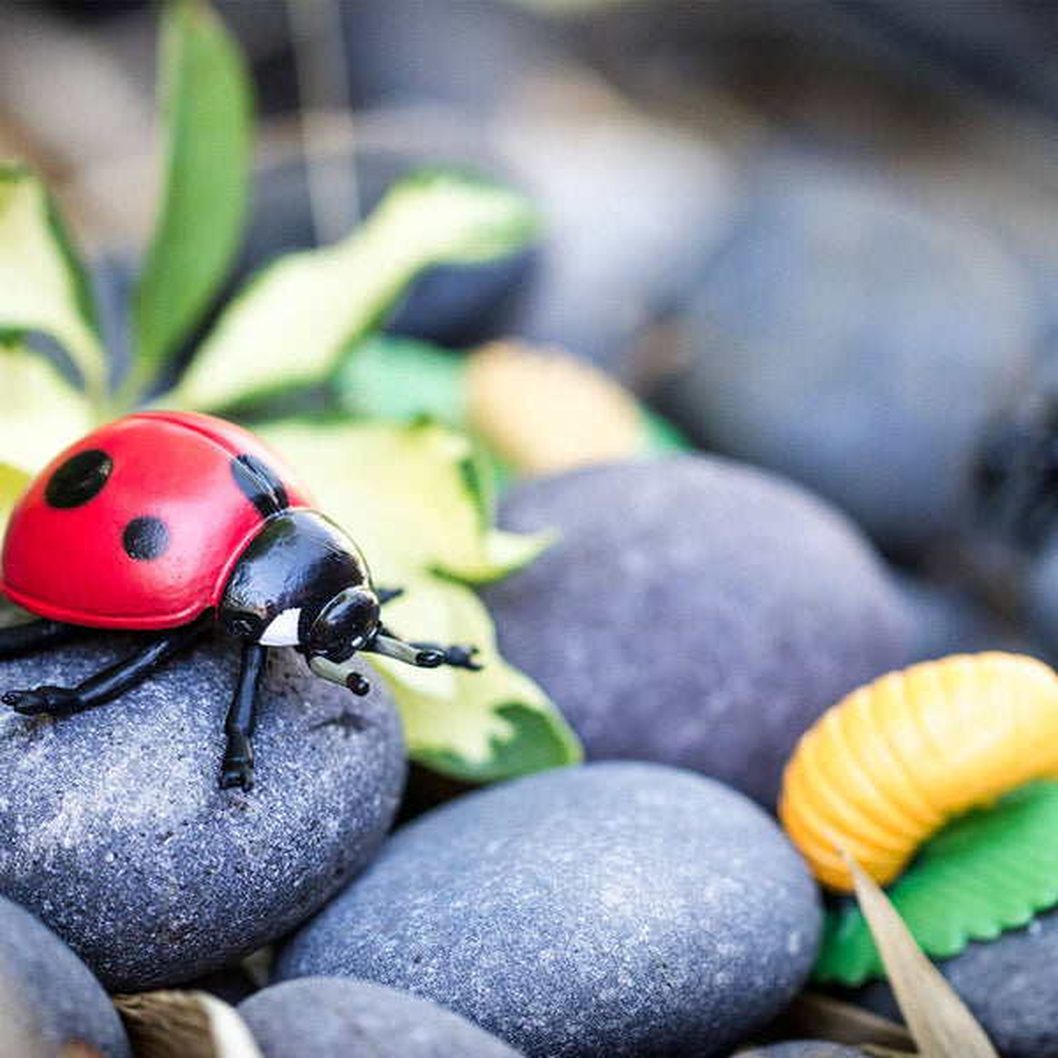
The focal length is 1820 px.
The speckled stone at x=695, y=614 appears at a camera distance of 9.7 in.
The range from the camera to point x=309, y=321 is 10.2 in.
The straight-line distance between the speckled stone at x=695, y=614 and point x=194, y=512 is 3.1 in.
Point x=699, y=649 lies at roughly 9.6 in from the camera.
